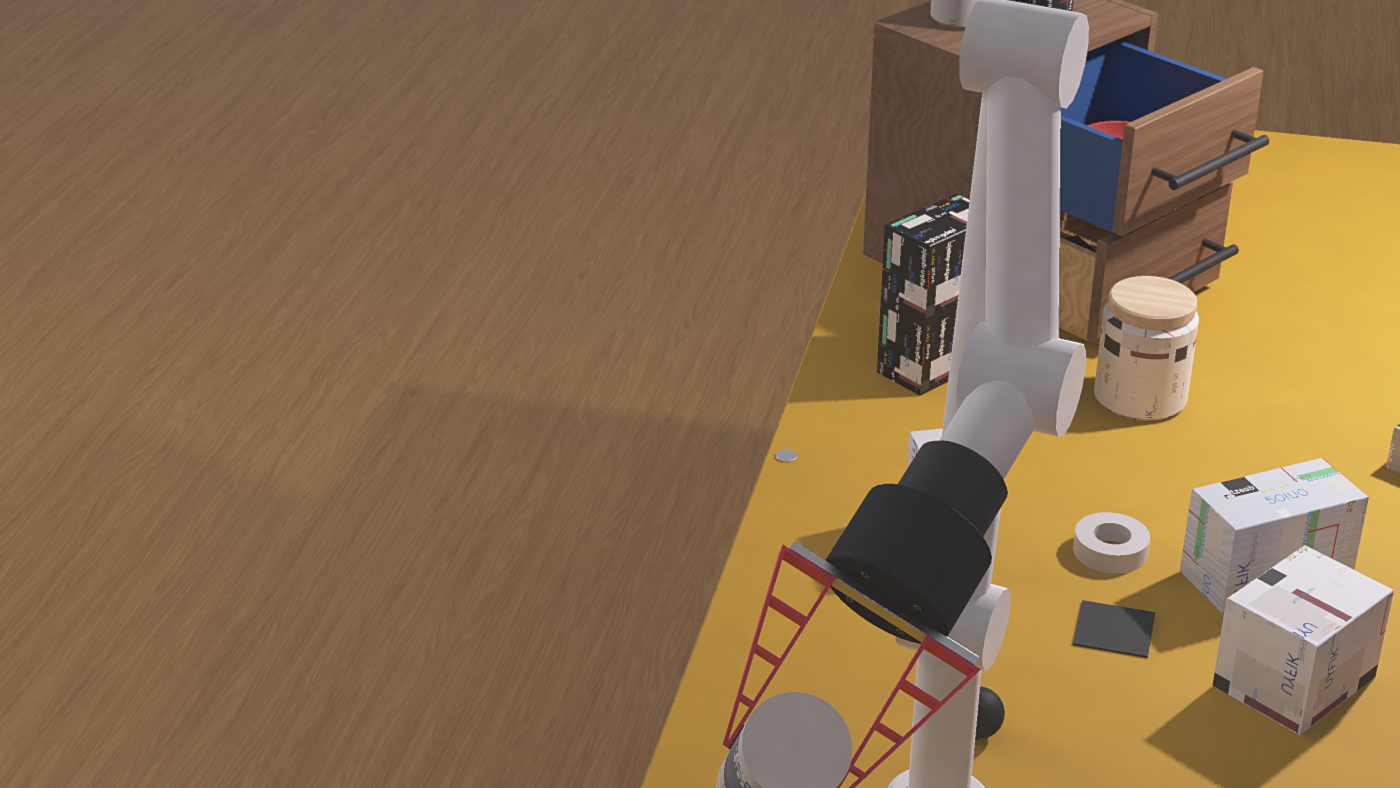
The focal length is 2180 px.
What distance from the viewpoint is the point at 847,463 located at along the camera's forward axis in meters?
1.970

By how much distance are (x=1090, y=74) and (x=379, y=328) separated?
76.70 inches

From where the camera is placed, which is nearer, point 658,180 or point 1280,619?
point 1280,619

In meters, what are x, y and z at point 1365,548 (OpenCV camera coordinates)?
(0.569, 0.132, 1.861)

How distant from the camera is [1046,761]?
5.338 ft

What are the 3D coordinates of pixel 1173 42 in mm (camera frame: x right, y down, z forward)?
(1099, -816, 5050)

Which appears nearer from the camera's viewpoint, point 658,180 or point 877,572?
point 877,572

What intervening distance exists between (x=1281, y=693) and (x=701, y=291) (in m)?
2.449

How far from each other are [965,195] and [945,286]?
0.579ft

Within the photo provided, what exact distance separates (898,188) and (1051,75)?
3.195ft

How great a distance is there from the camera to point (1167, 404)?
2021 mm

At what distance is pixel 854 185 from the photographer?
4404 mm

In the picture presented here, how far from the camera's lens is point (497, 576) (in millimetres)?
3269

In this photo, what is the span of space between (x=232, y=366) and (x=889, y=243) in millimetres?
2023

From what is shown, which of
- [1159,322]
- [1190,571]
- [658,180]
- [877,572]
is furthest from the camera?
[658,180]

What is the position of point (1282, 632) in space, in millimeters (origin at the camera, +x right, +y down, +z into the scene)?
(436, 178, 1628)

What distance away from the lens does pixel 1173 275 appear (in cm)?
212.4

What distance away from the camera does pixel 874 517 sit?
121.5 centimetres

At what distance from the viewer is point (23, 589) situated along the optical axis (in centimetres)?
323.6

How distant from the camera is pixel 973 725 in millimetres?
1494

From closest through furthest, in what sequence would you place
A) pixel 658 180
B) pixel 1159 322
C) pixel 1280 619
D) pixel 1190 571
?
pixel 1280 619, pixel 1190 571, pixel 1159 322, pixel 658 180

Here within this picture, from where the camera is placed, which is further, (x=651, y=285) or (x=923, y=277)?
(x=651, y=285)

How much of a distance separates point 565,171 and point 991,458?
3.273 m
